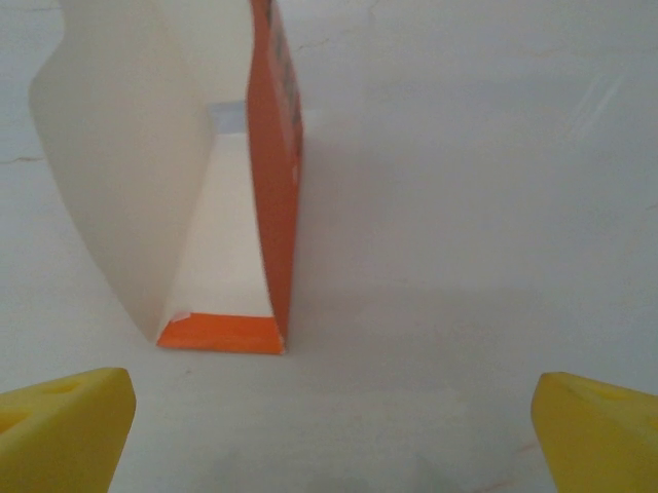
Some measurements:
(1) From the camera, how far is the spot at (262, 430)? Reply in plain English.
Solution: The z-distance from the camera to the spot at (262, 430) is 15.1cm.
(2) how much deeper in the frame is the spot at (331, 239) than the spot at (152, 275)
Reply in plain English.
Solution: Depth-wise, the spot at (331, 239) exceeds the spot at (152, 275) by 3.0cm.
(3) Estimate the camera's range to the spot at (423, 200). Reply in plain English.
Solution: The spot at (423, 200) lies at roughly 21.2cm from the camera.
